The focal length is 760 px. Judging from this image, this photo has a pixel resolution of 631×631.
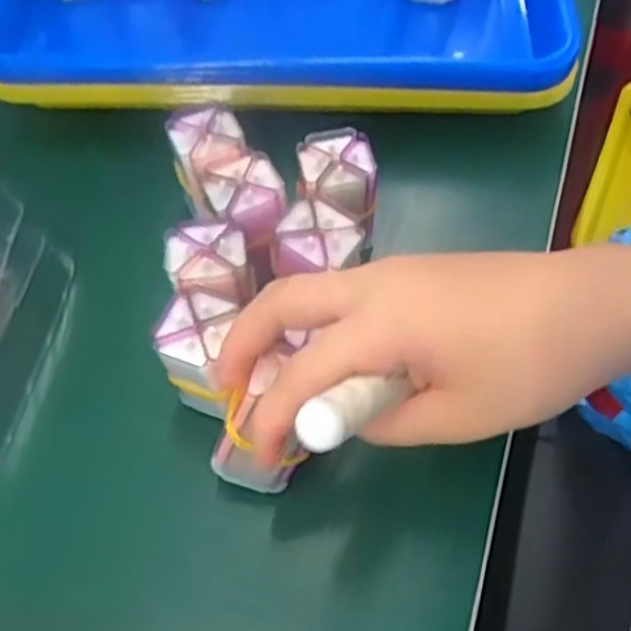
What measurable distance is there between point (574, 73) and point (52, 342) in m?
0.31

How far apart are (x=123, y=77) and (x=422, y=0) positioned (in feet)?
0.61

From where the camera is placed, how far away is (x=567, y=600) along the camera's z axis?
494mm

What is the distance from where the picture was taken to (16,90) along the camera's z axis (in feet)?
1.39

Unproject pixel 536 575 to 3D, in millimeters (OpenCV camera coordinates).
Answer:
(150, 176, 501)

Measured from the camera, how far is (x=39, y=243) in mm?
378

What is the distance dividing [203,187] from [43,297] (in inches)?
3.87

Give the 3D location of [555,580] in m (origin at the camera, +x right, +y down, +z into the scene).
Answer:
(0.162, 0.178, 0.496)

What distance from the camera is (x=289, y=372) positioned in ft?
0.87

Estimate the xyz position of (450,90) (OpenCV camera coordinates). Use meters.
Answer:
(0.073, -0.120, 0.402)

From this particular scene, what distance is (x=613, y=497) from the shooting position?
46.1 cm

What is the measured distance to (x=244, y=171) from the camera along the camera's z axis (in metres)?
0.35

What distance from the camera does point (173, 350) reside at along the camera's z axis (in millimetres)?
313

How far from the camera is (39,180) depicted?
1.442 feet

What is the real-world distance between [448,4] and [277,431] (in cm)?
31.1

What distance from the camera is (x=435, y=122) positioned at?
1.465ft
